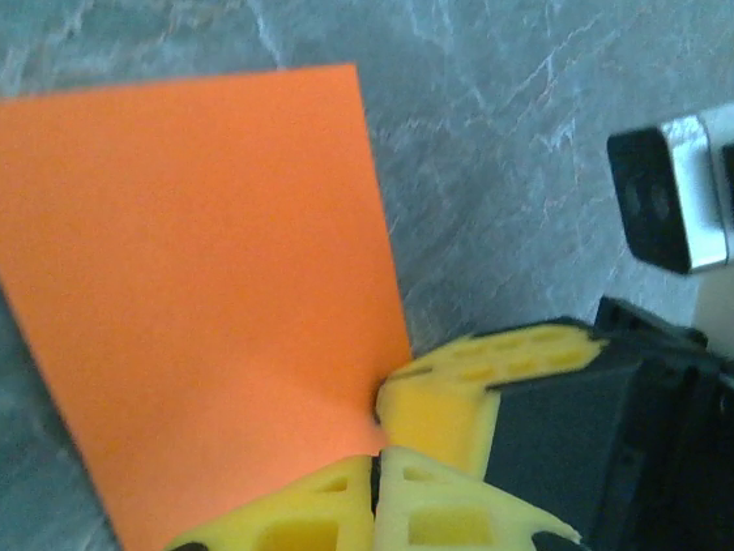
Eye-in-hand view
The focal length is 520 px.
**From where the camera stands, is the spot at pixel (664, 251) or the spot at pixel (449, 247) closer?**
spot at pixel (664, 251)

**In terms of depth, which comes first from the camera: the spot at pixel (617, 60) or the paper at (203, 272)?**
paper at (203, 272)

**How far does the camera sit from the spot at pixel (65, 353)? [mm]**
96

